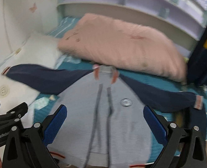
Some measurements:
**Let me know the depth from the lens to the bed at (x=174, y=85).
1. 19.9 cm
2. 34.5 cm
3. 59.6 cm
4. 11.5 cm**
3

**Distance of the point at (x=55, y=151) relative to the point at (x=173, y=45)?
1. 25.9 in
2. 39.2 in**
2

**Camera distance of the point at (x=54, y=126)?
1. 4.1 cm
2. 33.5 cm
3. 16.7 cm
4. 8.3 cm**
4

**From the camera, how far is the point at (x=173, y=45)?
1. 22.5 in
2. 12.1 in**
1

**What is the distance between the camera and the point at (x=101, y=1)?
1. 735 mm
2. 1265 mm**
1

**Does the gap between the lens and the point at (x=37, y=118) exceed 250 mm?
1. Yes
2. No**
1

